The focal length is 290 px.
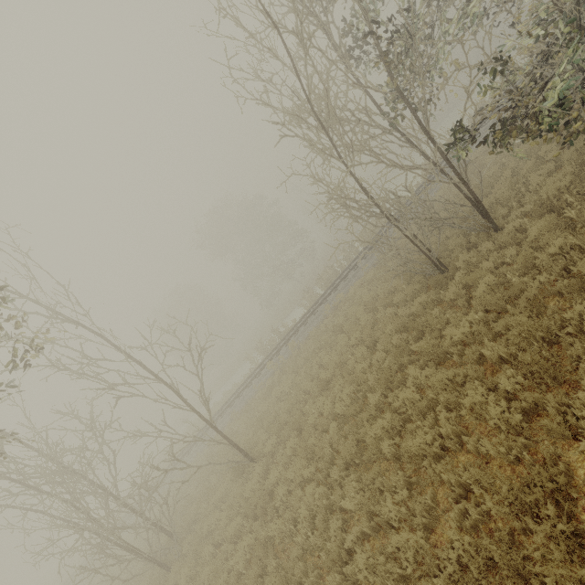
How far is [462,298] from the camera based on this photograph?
8258 mm

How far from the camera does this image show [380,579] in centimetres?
449

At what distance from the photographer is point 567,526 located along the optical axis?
306 centimetres

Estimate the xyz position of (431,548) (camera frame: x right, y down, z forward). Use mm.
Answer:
(2016, 3708, 4230)

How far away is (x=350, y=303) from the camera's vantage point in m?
16.4

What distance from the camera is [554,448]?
4086 mm

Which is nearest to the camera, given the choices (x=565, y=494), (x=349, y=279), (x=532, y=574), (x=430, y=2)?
(x=532, y=574)

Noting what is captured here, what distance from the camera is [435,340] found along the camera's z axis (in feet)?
24.6

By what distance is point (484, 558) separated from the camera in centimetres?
374

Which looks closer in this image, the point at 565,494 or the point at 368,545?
the point at 565,494

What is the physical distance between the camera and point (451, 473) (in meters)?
4.95

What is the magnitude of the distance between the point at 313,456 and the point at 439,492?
4170 millimetres

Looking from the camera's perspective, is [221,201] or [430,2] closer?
[430,2]

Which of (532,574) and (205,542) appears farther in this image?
(205,542)

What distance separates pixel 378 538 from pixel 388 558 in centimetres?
53

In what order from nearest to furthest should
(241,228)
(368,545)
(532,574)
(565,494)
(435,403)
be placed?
(532,574) → (565,494) → (368,545) → (435,403) → (241,228)

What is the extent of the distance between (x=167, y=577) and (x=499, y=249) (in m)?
15.5

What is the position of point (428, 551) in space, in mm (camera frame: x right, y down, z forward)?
(1963, 3748, 4230)

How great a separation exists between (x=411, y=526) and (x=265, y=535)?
4.46 metres
